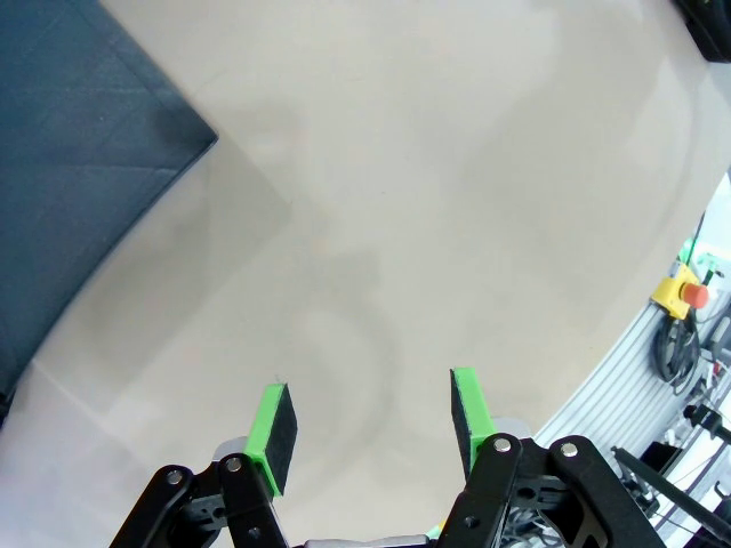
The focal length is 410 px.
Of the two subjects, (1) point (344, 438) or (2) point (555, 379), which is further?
(2) point (555, 379)

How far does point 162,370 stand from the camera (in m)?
0.27

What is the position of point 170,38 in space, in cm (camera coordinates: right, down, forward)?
(-12.7, -15.7, 21.5)

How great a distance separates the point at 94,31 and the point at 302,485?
1.166 ft

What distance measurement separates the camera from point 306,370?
0.30 meters

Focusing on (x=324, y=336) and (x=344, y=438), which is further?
(x=344, y=438)

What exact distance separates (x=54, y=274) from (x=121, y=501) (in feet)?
0.76

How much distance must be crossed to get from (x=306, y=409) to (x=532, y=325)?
0.21m

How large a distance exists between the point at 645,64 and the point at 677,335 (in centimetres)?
51.3

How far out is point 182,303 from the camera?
0.26 m

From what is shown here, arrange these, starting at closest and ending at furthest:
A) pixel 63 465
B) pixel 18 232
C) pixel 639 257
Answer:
1. pixel 18 232
2. pixel 63 465
3. pixel 639 257

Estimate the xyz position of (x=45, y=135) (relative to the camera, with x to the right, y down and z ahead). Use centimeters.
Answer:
(-15.6, -7.0, 14.8)

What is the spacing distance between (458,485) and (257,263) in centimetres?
29.2

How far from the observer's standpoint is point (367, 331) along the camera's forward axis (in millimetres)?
305

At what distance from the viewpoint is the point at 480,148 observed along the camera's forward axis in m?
0.29

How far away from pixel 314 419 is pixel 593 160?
32.7 cm

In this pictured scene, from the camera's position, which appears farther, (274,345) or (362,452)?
(362,452)

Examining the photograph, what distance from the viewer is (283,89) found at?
0.807 ft

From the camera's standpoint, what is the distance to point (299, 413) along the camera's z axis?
0.31 m

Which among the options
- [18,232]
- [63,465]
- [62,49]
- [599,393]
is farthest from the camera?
[599,393]

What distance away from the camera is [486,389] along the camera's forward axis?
1.142 ft

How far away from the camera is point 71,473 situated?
263mm

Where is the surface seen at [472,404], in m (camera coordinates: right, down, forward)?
(0.030, 0.035, 0.112)
